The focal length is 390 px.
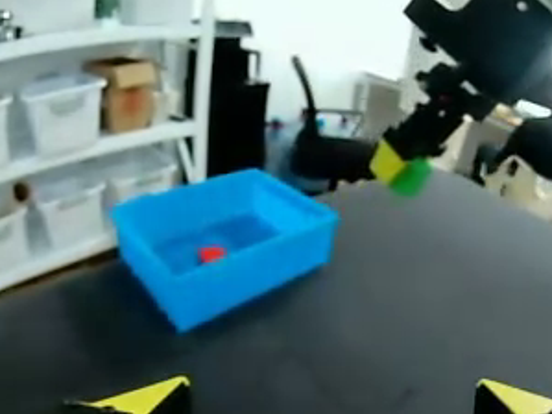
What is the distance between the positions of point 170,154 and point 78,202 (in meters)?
0.576

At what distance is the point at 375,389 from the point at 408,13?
1.061ft

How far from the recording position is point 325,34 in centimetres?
241.6

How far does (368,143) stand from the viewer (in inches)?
67.75

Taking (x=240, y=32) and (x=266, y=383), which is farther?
(x=240, y=32)

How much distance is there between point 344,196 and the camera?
2.314 feet

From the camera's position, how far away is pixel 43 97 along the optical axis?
1.090 meters

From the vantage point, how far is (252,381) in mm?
326

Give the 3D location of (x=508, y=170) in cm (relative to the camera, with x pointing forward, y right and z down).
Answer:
(162.3, 110.0, -19.4)

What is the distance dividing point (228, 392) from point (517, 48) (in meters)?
0.352

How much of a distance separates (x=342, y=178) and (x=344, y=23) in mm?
1380

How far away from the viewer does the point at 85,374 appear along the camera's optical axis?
309 millimetres

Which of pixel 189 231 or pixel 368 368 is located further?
pixel 189 231

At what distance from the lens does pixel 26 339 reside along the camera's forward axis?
13.04 inches

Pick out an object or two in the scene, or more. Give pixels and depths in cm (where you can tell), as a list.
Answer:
- green cube [412,178]: 30.0 cm
- box [226,241]

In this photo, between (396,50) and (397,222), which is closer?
(397,222)

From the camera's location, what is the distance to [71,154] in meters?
1.249

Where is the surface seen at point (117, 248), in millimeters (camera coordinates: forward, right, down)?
(1633, -713, 170)
